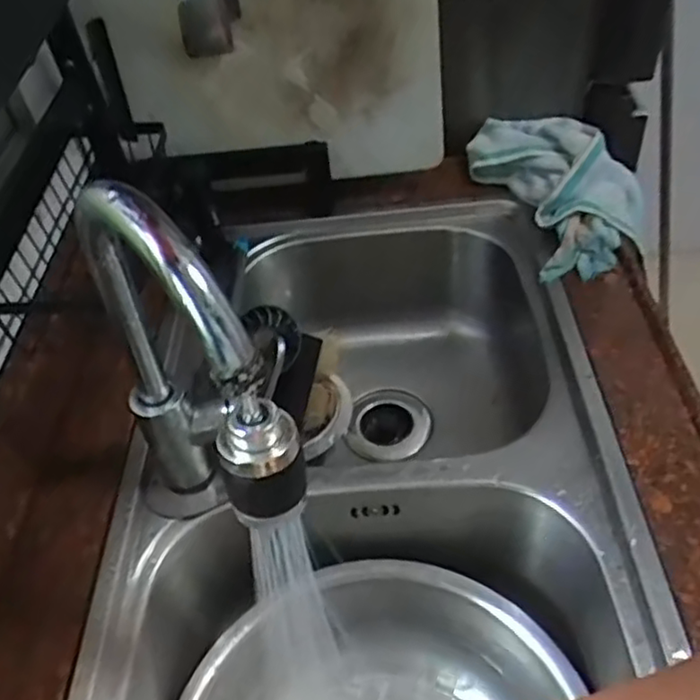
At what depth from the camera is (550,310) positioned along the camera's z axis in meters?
0.692

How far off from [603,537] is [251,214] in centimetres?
52.6

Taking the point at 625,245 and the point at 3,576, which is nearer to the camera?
the point at 3,576

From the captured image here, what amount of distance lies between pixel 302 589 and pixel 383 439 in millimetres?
251

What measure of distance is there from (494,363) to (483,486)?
324mm

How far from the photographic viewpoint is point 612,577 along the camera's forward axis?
510 mm

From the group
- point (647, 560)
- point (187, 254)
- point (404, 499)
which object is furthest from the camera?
point (404, 499)

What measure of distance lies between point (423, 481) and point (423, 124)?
0.422 meters

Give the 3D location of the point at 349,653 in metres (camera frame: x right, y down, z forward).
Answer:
(0.000, 0.282, 0.633)

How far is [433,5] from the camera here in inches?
26.79

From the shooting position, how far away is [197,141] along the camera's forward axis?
0.791 metres

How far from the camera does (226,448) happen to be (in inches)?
13.50

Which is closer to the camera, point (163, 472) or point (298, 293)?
point (163, 472)

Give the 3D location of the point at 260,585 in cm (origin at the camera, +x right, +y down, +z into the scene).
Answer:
(-8.1, 21.3, 61.5)

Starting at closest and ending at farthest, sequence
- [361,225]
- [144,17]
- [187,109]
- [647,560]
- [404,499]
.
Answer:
[647,560] → [404,499] → [144,17] → [187,109] → [361,225]

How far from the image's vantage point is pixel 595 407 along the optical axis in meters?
0.597

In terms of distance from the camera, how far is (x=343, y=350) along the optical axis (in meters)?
0.907

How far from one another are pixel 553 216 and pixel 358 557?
1.390ft

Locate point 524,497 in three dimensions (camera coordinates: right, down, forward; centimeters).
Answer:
(14.9, 12.6, 58.0)

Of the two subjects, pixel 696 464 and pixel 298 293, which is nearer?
pixel 696 464

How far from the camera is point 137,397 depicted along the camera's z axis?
1.719 feet

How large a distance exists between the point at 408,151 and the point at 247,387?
567mm

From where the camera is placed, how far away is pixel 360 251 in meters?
0.856
